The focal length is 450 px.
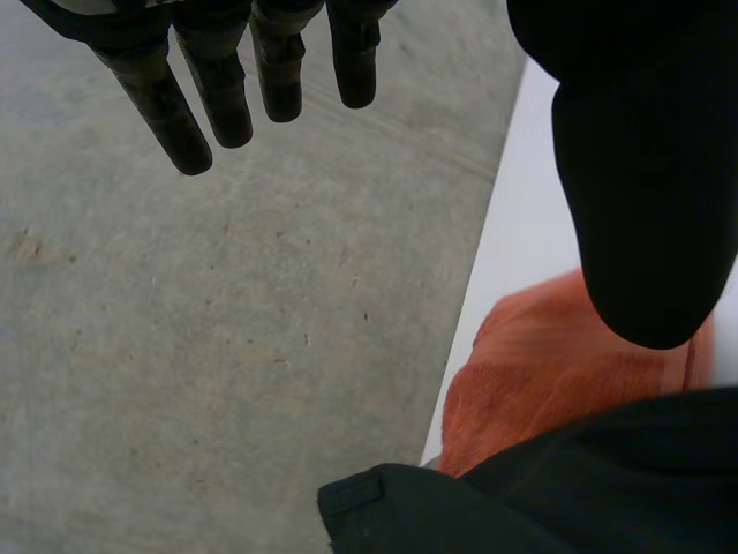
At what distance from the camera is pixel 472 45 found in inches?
21.41

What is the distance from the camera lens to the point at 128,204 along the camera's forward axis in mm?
419

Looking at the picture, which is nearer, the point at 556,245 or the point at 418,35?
the point at 556,245

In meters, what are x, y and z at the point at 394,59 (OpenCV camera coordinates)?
(0.028, -0.252, 0.512)

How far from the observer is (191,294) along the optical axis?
0.42m

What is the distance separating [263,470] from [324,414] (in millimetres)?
75

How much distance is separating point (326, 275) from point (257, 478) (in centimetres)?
20.4

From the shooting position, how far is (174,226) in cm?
42.8

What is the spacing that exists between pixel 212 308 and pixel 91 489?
0.599ft

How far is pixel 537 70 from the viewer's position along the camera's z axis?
52.4cm

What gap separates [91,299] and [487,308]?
0.36 meters

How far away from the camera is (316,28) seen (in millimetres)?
494

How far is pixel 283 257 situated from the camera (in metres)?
0.45

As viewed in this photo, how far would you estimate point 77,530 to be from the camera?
1.240 ft

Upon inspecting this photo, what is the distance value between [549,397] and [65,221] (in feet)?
1.39

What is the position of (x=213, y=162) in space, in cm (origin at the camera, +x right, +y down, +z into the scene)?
(-15.4, -11.7, 44.6)

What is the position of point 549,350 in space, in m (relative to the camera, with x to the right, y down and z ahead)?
(0.112, 0.043, 0.281)

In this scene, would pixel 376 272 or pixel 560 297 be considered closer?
pixel 560 297

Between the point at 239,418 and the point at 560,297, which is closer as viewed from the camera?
the point at 560,297

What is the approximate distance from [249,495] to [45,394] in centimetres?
19.8

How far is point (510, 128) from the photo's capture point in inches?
21.25
